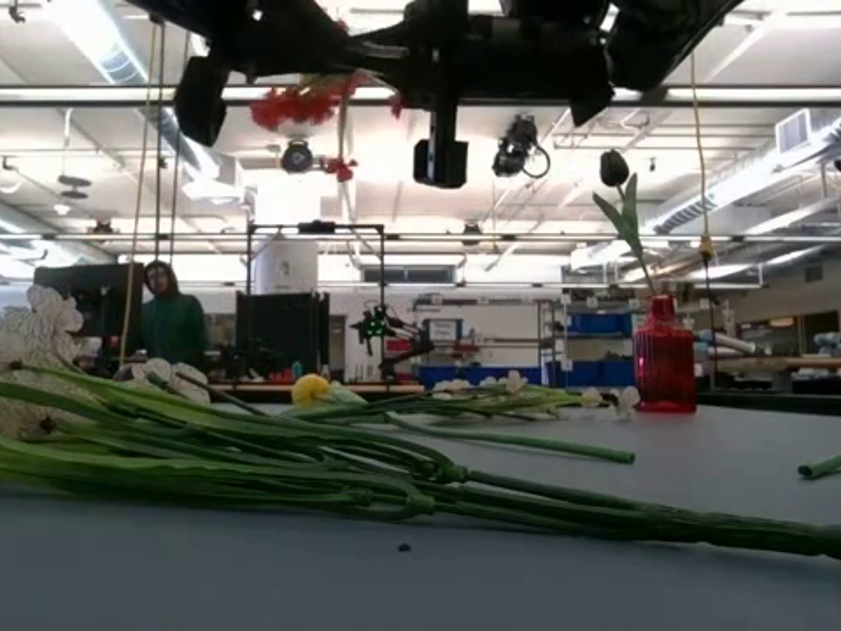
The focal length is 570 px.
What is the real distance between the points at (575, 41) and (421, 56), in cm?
11.6
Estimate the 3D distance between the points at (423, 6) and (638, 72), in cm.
17.5
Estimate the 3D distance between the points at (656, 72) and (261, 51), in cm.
29.3
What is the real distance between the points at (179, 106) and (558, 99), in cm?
28.3
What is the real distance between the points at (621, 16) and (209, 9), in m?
0.291
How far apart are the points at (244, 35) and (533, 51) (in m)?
0.200
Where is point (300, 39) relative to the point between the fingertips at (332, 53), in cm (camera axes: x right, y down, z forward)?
-2.2, -1.2, 0.4
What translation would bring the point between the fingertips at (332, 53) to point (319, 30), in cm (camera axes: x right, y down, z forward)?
-1.0, -2.6, 2.1
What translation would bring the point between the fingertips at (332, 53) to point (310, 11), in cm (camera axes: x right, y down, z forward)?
-1.5, -3.2, 0.7
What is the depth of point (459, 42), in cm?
41.3
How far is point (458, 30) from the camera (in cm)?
38.7
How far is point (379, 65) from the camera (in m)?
0.382
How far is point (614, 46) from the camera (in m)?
0.427
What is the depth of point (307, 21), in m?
0.403
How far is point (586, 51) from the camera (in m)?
0.418
